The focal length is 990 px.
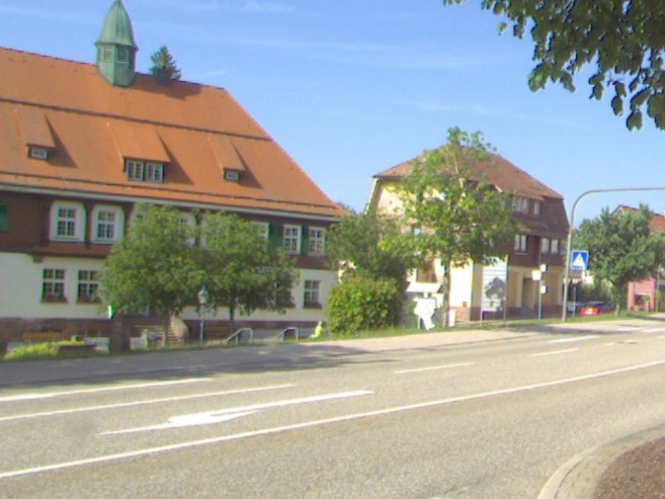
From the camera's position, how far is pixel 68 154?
65688mm

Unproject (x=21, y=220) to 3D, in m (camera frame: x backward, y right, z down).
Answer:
(-62.84, -17.02, -1.53)

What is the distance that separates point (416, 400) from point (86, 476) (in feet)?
19.6

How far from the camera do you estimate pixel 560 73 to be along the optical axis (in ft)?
28.0

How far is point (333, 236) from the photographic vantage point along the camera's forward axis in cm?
6606

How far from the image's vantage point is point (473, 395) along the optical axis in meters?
14.8

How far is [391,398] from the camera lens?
46.8 ft

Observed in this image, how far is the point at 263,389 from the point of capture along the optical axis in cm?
1531

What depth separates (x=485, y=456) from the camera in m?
9.42

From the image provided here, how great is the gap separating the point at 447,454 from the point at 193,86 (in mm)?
67615

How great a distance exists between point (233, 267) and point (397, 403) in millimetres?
43886

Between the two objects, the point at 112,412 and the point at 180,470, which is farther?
the point at 112,412

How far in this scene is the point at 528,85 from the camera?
851cm

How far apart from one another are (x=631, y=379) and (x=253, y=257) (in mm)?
43337

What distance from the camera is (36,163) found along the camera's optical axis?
64049 millimetres

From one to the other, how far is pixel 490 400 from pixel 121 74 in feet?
200

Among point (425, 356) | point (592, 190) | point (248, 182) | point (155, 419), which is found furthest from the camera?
point (248, 182)

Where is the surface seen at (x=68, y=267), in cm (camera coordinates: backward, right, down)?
(-6423, -1491, 110)

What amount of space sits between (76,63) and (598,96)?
215 feet

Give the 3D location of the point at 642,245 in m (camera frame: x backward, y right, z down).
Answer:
(-52.47, 16.80, -0.26)

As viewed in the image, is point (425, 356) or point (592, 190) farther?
point (592, 190)

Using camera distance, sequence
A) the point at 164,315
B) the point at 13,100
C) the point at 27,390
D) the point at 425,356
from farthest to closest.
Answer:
1. the point at 13,100
2. the point at 164,315
3. the point at 425,356
4. the point at 27,390
